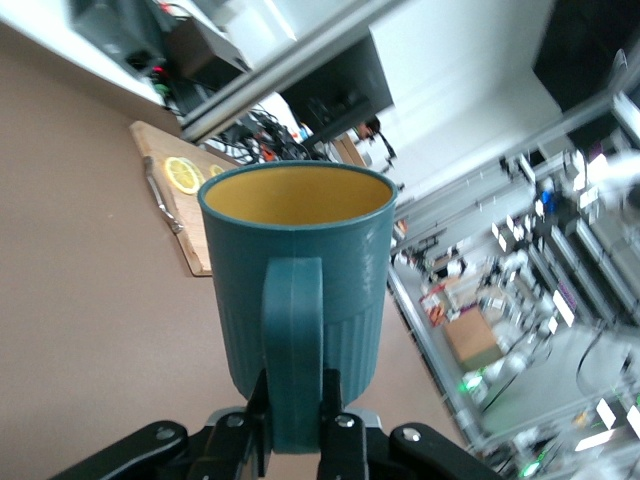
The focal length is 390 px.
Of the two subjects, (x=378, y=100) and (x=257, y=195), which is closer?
(x=257, y=195)

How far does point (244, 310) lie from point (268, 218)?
0.201 feet

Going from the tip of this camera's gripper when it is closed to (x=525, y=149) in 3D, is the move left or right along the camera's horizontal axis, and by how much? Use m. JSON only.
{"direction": "right", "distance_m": 0.859}

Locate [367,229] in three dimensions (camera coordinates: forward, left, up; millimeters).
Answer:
(133, -15, 5)

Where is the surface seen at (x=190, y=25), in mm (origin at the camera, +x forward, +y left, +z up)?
(653, 226, 372)

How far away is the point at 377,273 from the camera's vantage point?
14.9 centimetres

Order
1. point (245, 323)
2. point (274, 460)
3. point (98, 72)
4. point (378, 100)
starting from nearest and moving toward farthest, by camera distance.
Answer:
point (245, 323)
point (274, 460)
point (98, 72)
point (378, 100)

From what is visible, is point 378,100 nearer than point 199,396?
No

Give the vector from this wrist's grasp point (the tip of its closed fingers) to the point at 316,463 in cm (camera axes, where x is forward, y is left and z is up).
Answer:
(36.7, -0.1, -24.1)

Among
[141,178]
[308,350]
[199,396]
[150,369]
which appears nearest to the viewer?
[308,350]

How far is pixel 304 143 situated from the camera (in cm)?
128.4

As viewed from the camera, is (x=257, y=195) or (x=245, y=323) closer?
(x=245, y=323)

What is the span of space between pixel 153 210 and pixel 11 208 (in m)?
0.179

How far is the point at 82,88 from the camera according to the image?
0.487 meters

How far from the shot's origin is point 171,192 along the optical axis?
0.523 meters

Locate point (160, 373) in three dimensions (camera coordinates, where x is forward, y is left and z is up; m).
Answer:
(0.373, 0.158, -0.125)

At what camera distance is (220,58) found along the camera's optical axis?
0.678 m

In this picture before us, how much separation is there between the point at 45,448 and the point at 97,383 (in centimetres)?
6.0

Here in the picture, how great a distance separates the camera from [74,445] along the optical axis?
0.273 metres

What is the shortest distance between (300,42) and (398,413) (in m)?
0.864

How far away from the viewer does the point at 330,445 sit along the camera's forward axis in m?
0.102

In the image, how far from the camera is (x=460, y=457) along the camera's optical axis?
9.9 cm

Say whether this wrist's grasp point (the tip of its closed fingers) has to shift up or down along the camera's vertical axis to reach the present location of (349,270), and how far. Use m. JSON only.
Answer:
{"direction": "up", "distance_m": 0.053}

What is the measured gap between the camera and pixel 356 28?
0.593m

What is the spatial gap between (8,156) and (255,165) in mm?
298

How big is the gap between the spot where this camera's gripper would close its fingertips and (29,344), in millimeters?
234

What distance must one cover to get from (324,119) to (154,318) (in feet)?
3.377
